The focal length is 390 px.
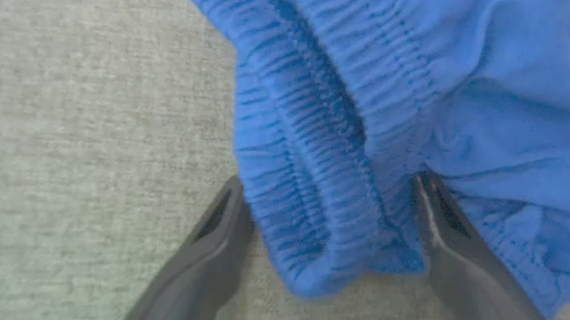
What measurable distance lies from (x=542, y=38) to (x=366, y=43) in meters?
0.038

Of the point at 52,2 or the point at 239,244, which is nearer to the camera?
the point at 239,244

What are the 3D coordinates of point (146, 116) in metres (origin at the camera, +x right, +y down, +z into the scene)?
(-0.036, -0.012, 0.112)

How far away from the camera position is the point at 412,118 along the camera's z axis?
0.076 metres

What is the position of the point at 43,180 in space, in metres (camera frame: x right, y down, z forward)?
(-0.057, 0.005, 0.103)

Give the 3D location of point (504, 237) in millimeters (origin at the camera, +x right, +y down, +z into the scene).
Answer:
(56, 20, 93)

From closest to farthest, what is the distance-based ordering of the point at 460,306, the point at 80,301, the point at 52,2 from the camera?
the point at 460,306 → the point at 80,301 → the point at 52,2

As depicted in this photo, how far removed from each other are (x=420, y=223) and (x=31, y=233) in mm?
89

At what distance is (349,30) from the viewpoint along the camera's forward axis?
0.072m

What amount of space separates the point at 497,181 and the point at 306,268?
0.052 m

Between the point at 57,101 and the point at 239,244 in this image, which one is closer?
the point at 239,244

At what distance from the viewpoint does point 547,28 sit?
0.073 m

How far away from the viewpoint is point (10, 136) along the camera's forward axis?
4.19 inches

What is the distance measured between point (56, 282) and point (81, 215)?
1.6cm

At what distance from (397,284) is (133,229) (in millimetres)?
67

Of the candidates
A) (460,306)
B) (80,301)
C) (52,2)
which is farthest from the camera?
(52,2)

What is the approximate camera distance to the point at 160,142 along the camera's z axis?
0.109 meters

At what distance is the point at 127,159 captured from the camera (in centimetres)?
10.7

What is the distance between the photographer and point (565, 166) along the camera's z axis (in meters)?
0.087

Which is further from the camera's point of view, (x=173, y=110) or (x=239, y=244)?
(x=173, y=110)

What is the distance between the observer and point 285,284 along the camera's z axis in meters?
0.094

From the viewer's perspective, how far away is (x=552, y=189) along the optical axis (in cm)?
8.7

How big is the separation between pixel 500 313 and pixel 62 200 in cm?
9.8
